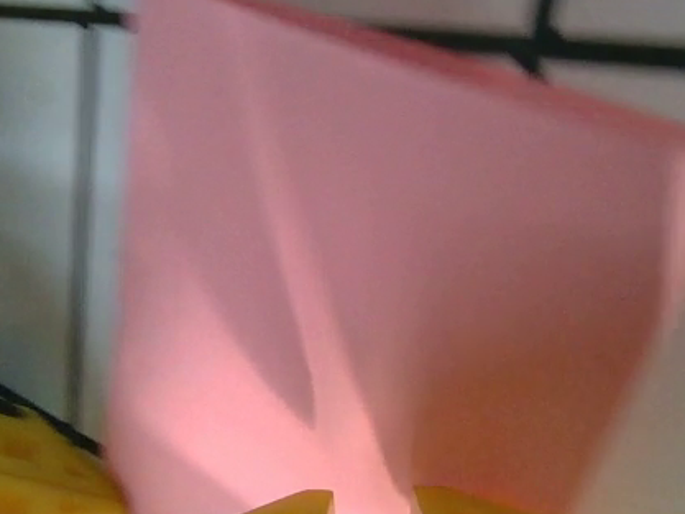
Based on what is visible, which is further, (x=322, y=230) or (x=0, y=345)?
(x=0, y=345)

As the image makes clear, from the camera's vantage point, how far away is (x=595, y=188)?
8.5 centimetres

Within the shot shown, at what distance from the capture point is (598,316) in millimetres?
86

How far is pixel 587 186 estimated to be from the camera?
0.281 feet

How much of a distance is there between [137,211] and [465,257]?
0.077m

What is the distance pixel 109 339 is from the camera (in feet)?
0.496

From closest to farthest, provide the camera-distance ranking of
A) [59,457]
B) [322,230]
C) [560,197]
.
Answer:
1. [560,197]
2. [322,230]
3. [59,457]

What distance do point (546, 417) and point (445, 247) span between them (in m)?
0.029

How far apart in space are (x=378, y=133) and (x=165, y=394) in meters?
0.076

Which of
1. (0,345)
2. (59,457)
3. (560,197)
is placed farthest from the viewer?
(0,345)

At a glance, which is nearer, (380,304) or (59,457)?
(380,304)

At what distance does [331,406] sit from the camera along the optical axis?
112 mm

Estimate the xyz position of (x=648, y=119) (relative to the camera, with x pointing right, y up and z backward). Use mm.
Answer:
(39, 18, -83)

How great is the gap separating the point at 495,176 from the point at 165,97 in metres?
0.067

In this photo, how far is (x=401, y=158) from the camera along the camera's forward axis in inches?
3.87

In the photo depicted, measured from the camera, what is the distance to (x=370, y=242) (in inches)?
4.06

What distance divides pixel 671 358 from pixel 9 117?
0.159 m

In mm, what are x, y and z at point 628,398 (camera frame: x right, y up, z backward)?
(39, -19, -87)

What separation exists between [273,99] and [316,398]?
0.170ft

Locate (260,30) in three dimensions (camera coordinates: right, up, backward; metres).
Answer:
(-0.014, 0.038, -0.110)

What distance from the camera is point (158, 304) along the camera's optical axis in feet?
0.452

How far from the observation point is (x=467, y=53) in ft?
0.315
